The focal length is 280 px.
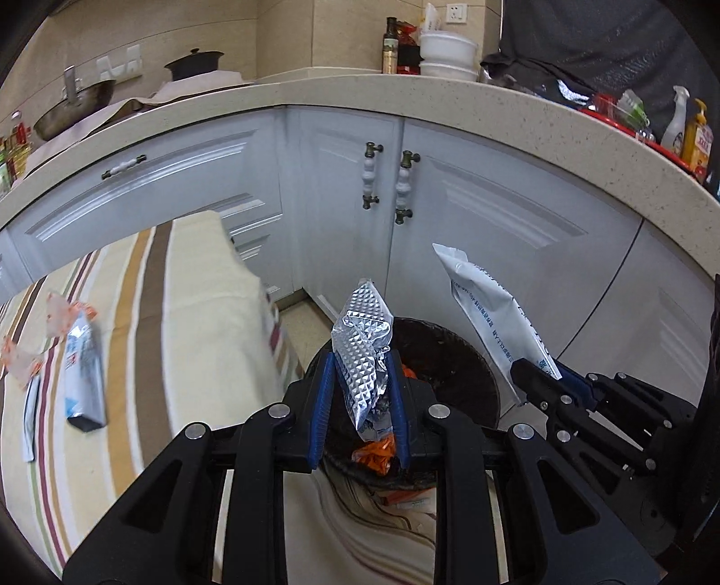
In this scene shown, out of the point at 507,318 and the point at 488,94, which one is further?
the point at 488,94

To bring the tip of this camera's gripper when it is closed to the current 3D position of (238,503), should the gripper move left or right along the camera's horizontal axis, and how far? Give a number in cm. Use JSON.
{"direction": "left", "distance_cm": 2.7}

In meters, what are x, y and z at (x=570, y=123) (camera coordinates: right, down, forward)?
(0.187, -0.150, 0.161)

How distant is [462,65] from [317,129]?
0.483 m

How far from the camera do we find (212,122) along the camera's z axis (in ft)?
1.581

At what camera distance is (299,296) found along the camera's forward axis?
3.361 feet

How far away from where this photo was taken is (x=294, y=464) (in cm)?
6.4

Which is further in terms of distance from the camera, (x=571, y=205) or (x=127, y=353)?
(x=571, y=205)

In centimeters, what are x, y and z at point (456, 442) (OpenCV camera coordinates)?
(2.5, 4.1, 6.3)

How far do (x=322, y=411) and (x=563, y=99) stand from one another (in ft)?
2.924

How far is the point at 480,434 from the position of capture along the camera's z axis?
66mm

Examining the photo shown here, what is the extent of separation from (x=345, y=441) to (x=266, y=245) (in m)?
0.634

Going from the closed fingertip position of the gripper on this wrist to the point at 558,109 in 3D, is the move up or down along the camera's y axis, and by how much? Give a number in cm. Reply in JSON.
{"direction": "up", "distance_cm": 19.9}

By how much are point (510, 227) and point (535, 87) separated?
59.9 centimetres

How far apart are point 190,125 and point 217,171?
14.4 centimetres

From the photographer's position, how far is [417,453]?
6.4 centimetres

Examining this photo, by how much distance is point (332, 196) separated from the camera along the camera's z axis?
58.4 centimetres

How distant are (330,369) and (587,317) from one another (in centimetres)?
31.4

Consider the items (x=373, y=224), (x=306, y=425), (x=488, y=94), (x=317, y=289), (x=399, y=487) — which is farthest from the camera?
(x=317, y=289)

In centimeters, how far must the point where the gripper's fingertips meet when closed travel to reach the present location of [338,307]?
68.6

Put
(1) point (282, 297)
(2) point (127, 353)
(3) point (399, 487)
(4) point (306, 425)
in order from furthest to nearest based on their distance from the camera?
(1) point (282, 297) > (3) point (399, 487) > (2) point (127, 353) > (4) point (306, 425)

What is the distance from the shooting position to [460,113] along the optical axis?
25.1 cm

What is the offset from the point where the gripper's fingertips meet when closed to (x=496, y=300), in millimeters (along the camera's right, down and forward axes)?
(85, -29, 31)

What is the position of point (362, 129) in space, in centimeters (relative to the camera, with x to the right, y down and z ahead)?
(0.1, -27.7, 42.0)

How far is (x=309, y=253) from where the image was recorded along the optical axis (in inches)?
32.04

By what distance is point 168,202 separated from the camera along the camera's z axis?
1.710 feet

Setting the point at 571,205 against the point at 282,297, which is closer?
the point at 571,205
